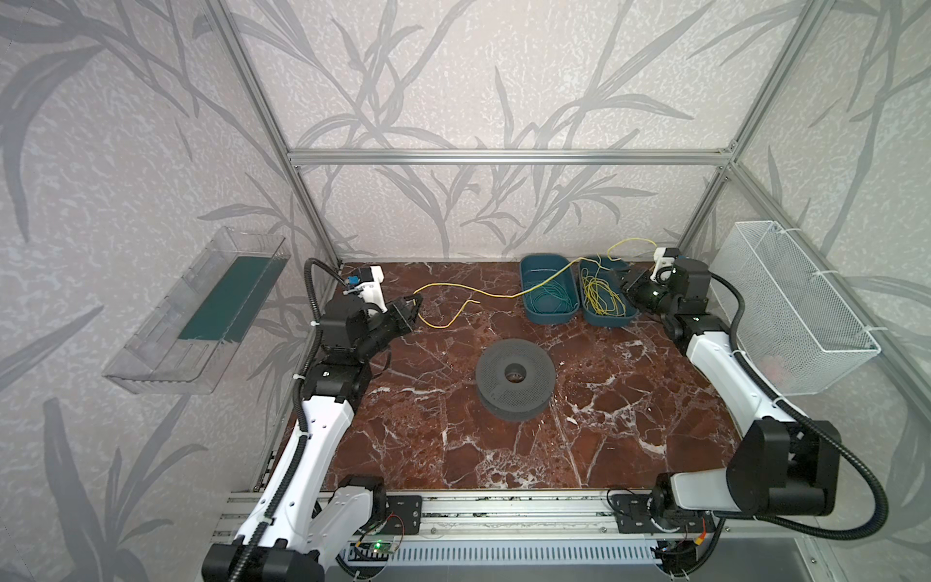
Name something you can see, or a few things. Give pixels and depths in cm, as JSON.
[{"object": "dark grey foam spool", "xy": [521, 386], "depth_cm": 87.3}, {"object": "aluminium frame", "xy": [324, 233], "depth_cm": 115.7}]
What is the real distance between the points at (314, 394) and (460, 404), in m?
0.462
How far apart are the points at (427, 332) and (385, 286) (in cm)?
24.4
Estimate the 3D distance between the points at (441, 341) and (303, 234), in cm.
53.5
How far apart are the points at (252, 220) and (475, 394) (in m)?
0.695
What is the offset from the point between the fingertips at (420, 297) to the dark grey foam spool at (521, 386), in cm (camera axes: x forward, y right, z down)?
13.1, 22.3, 22.1
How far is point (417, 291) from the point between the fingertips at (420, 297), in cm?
1.3
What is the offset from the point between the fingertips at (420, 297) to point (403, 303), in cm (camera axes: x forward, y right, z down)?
-9.1, -1.2, 1.1
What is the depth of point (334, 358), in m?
0.564
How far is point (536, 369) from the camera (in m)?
0.904
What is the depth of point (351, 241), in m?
1.220
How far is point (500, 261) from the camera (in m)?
1.259
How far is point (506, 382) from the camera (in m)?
0.882
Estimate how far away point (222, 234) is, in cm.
76.9
